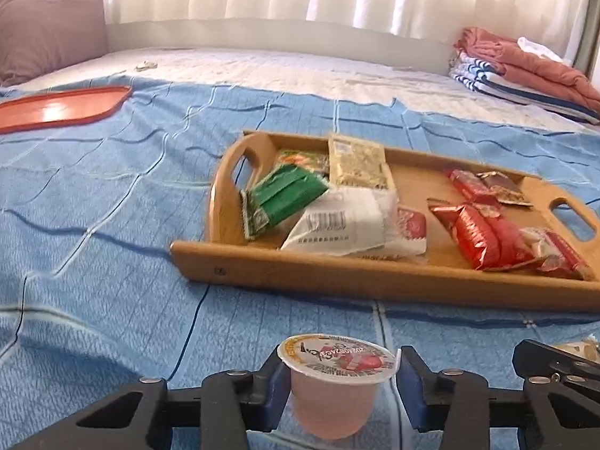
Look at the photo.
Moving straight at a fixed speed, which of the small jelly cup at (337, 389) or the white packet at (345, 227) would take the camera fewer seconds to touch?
The small jelly cup.

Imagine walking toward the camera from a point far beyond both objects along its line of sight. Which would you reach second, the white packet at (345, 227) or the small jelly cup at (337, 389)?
The small jelly cup.

